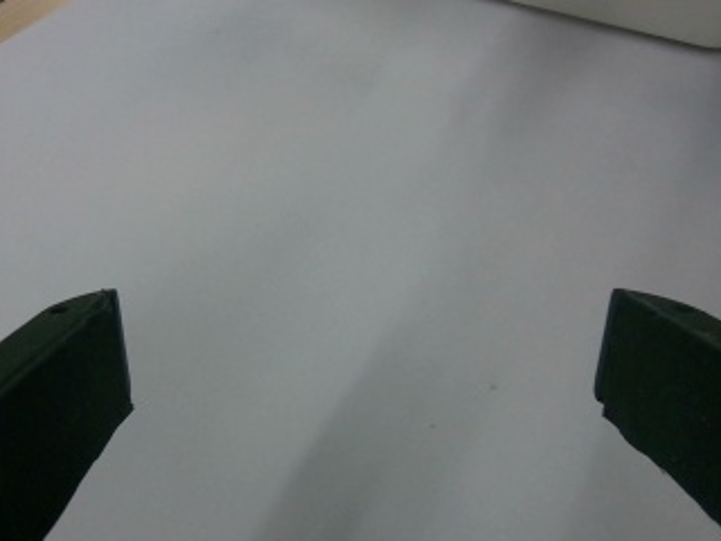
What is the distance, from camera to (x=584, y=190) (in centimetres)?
22.6

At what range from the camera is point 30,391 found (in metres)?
0.062

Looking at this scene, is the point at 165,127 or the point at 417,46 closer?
the point at 165,127

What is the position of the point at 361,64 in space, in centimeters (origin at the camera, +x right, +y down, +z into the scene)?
(0.0, -11.9, 28.3)

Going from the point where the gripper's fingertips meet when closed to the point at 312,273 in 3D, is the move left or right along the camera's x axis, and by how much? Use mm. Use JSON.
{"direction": "left", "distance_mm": 21}

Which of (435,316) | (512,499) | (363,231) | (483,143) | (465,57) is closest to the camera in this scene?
(512,499)

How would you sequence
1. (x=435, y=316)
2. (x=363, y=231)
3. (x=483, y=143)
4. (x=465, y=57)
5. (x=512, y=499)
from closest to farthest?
1. (x=512, y=499)
2. (x=435, y=316)
3. (x=363, y=231)
4. (x=483, y=143)
5. (x=465, y=57)

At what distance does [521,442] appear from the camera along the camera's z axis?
0.164 meters

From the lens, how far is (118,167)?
238mm

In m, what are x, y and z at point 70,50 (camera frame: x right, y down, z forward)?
(-0.185, -0.141, 0.297)

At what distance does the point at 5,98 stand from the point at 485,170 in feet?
0.902

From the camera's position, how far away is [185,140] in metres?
0.249

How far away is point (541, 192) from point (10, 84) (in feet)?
1.007

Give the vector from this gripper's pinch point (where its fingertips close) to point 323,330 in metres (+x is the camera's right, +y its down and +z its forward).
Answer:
(-0.015, 0.015, 0.073)

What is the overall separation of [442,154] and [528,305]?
0.287ft

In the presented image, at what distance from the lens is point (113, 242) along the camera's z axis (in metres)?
0.211

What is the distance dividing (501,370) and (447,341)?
2.1 cm

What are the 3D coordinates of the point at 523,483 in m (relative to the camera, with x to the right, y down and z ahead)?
(0.051, 0.067, 0.157)

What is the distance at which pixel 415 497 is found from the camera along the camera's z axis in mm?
155

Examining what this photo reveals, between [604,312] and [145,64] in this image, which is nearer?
[604,312]

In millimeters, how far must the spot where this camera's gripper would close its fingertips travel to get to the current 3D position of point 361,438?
70

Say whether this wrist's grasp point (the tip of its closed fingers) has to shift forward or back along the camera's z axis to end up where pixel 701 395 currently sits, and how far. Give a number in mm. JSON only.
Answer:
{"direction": "back", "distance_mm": 37}

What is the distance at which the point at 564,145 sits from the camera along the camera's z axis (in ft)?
0.796

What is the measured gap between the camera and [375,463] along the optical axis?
160 millimetres

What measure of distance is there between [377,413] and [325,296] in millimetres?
51

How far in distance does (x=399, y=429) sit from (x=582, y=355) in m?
0.072

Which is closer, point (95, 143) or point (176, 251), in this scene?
point (176, 251)
